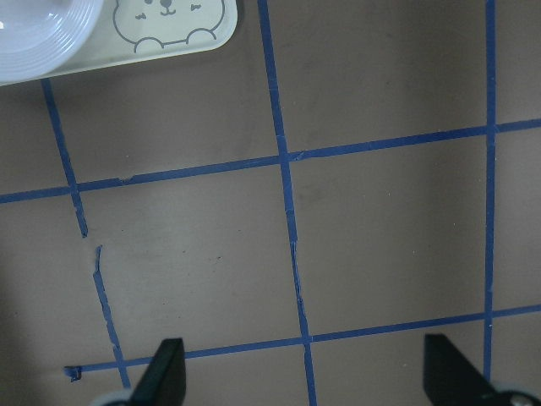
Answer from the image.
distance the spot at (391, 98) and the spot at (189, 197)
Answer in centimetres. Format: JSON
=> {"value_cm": 25}
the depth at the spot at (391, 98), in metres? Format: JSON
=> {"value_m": 0.43}
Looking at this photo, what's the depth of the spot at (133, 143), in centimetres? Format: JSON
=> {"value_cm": 44}
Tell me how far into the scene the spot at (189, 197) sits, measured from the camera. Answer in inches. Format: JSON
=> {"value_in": 18}
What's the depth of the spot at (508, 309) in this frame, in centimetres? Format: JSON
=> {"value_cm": 51}
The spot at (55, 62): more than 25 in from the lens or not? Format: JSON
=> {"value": false}
